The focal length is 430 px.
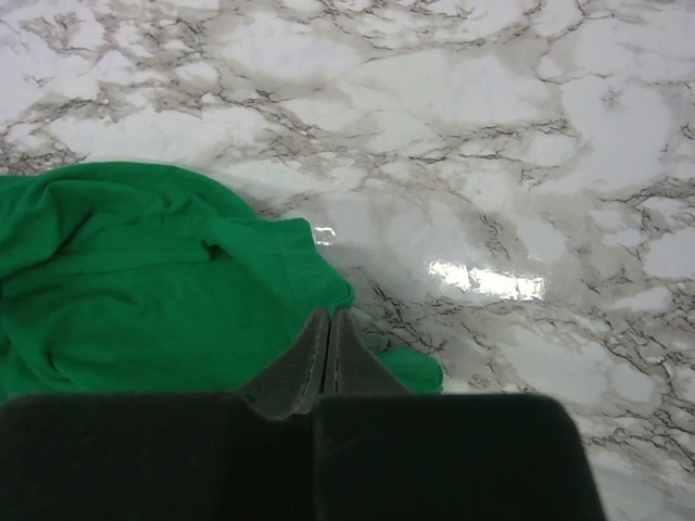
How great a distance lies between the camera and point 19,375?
364 millimetres

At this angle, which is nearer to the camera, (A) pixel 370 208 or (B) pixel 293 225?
(B) pixel 293 225

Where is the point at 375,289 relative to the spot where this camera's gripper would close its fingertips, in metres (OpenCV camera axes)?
(0.026, 0.002, 0.202)

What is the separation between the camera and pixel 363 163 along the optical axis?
1.178 ft

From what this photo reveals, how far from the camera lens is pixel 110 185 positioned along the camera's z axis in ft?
1.199

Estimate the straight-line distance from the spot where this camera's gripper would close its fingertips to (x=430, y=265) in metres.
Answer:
0.209

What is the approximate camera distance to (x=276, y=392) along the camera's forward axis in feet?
0.261

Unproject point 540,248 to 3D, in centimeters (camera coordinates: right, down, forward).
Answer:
(14.8, -1.2, 33.1)

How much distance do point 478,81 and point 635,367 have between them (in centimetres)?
25.3

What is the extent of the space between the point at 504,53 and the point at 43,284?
1.471 ft

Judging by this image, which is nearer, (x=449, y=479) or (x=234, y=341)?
(x=449, y=479)

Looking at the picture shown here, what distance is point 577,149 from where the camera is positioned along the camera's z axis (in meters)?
0.331

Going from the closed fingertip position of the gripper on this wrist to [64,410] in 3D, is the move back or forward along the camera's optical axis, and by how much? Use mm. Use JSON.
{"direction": "back", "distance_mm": 115}

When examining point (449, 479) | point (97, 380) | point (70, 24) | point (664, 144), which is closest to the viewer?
point (449, 479)

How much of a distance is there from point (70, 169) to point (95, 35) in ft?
0.472

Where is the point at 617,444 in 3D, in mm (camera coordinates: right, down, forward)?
(199, 135, 313)

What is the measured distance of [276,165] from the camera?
37.2 cm

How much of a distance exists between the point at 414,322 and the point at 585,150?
0.625 ft

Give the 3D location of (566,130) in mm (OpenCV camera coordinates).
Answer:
(170, -104, 333)

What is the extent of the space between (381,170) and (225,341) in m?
0.196

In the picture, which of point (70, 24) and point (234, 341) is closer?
point (234, 341)

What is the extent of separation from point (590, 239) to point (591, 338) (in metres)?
0.075

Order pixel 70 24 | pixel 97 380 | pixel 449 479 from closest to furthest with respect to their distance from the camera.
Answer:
pixel 449 479 < pixel 97 380 < pixel 70 24

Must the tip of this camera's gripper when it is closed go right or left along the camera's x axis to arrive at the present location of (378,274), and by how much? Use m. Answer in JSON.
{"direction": "right", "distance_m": 0.029}

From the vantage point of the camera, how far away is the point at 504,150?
0.340 m

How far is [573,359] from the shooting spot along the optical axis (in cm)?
32.3

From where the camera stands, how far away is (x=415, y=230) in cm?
34.9
